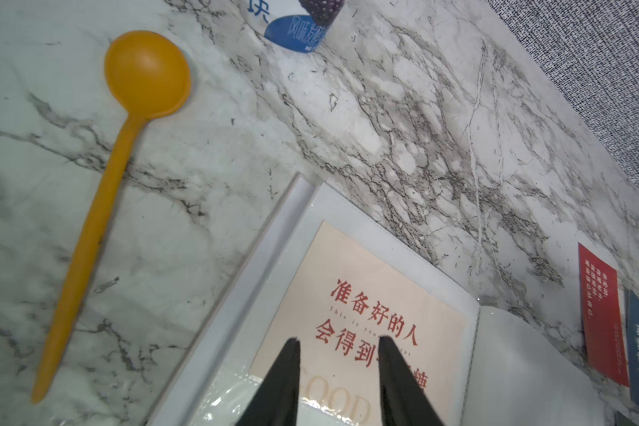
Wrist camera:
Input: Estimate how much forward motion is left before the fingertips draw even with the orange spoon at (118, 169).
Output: 5.9 centimetres
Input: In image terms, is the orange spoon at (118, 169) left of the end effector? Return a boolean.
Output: true
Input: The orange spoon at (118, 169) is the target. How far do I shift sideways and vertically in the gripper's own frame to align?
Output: 10.9 centimetres to the left, 4.5 centimetres up
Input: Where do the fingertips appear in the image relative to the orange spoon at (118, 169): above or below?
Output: below
